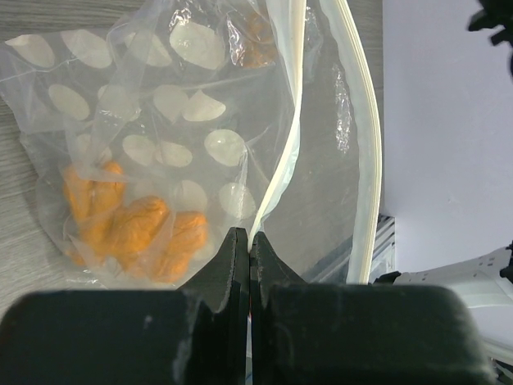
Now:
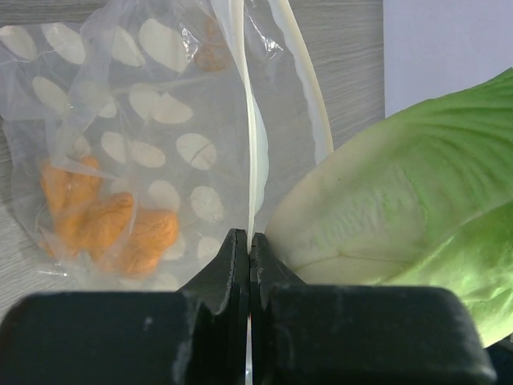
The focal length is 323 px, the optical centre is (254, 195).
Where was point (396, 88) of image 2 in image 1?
[395, 128]
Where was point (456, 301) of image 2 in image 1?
on the gripper
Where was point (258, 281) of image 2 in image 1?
on the gripper
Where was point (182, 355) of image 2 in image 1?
on the gripper
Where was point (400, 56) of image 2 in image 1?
[399, 97]
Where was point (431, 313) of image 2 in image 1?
on the gripper
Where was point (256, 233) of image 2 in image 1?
on the gripper
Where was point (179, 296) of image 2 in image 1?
on the gripper
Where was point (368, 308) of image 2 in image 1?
on the gripper
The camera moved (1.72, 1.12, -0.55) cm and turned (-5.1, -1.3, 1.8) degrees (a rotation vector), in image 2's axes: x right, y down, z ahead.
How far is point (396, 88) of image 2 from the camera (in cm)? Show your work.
In image 1: (395, 128)
Lens distortion: small
With the camera's turn undone = (395, 128) rotated by (5.1, 1.3, -1.8) degrees = (405, 92)
Parallax in x = 405 - 396 = 9 px, too small to triangulate
Depth by eye ~ 74.9 cm
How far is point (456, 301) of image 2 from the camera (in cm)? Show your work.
In image 1: it moves with the camera, so can't triangulate
Depth by eye ~ 3.5 cm
